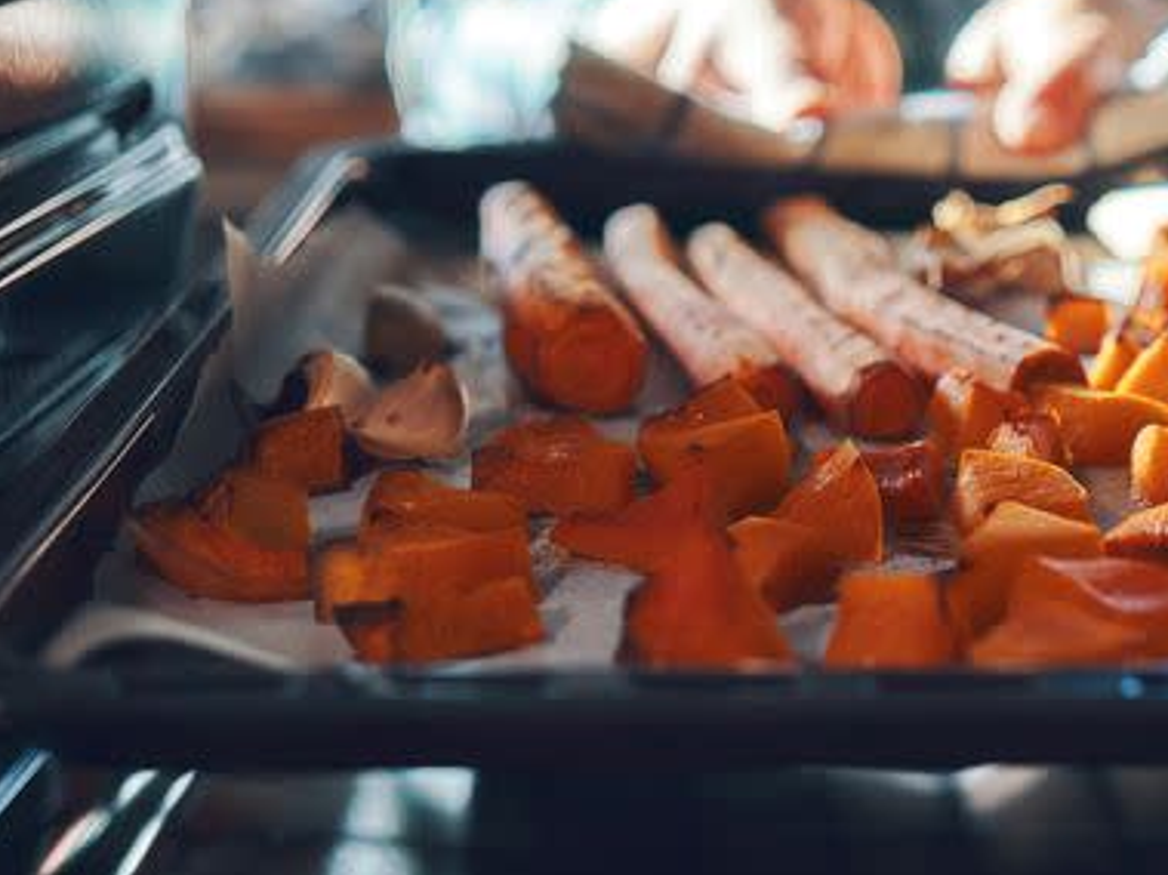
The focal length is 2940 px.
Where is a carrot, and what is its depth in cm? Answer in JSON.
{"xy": [907, 303], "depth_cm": 75.2}
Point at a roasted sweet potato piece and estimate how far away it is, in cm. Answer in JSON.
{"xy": [1129, 605], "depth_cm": 56.1}
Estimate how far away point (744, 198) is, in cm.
87.8
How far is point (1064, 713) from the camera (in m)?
0.514
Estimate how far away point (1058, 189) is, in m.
0.868
